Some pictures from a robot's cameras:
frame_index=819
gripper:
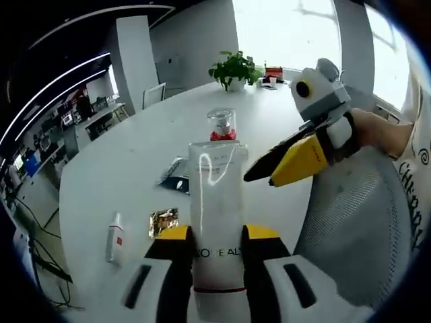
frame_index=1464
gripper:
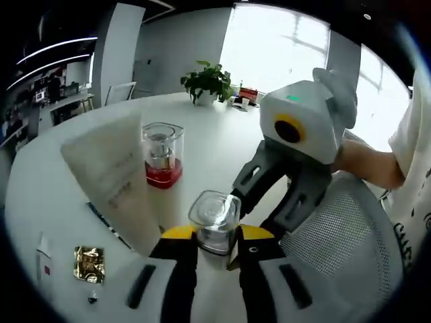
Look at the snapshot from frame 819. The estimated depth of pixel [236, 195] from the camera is 11.2 cm.
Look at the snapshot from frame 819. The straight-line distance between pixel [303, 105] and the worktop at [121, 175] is 49.9 cm.
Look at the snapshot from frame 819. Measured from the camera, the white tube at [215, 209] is 10.7 cm away.
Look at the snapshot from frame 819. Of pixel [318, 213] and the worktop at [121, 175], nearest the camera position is pixel [318, 213].
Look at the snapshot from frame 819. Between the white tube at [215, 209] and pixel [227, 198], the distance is 1.3 cm.
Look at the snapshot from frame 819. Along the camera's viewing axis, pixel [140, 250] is 20.2 cm out.
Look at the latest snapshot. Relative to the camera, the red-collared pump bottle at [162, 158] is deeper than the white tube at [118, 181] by 4.2 cm.
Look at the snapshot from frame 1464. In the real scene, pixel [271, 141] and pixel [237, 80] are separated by 244.6 cm, point to point.
